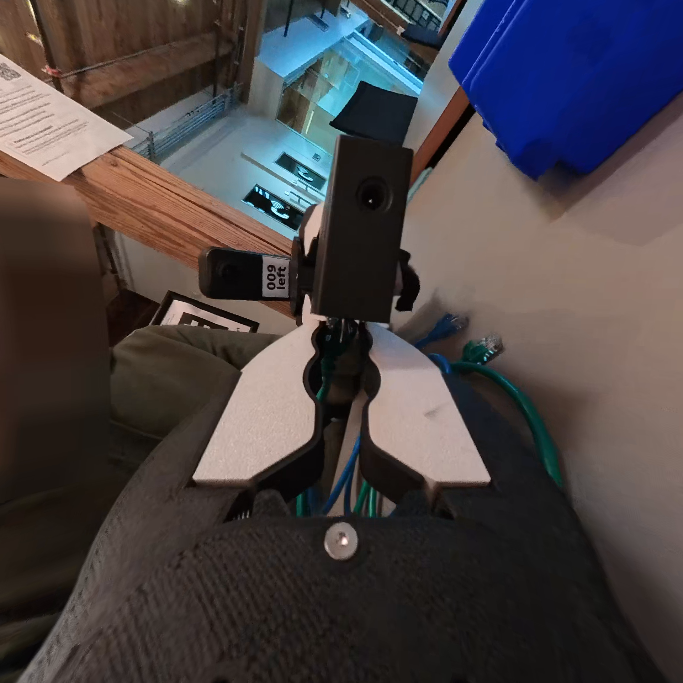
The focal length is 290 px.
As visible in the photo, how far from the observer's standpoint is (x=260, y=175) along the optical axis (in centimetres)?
404.6

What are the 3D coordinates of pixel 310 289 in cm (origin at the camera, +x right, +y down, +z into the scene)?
(-2.7, -4.5, 24.8)

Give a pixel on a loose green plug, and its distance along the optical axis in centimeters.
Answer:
[484,347], 19.9 centimeters

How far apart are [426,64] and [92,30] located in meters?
4.496

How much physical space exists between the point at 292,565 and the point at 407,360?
6.9cm

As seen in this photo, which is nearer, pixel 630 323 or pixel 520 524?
pixel 520 524

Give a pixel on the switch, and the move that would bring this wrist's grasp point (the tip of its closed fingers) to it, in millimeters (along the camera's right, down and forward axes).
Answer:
(362, 236), offset (6, -23, -59)

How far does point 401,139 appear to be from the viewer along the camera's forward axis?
1.034 m

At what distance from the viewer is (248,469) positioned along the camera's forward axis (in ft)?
0.214

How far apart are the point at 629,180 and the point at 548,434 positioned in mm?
154

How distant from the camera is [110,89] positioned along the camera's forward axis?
2.704 meters

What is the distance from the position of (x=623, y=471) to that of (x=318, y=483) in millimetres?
326

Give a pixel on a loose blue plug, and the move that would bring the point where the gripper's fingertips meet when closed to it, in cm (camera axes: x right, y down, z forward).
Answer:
(449,325), offset (9.2, -0.6, 10.2)

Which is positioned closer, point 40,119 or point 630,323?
point 630,323

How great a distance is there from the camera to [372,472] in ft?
0.244

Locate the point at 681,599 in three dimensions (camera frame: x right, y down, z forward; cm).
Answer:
(10.0, 7.6, 8.4)

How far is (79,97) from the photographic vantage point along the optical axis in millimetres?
2504

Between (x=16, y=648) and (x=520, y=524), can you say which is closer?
(x=520, y=524)

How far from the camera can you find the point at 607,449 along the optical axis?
116mm

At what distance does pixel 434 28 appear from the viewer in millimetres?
4293
